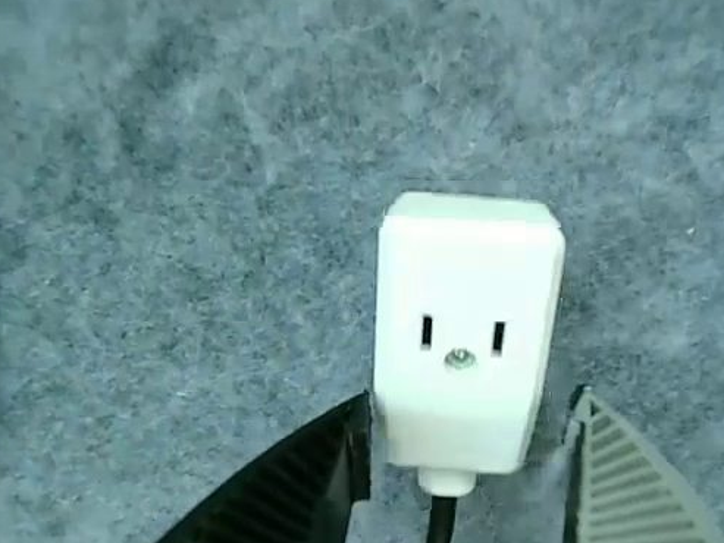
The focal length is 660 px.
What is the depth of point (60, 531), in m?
0.158
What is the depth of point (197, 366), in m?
0.138
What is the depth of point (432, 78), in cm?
11.1
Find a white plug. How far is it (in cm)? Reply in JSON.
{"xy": [469, 276], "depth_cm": 10.4}
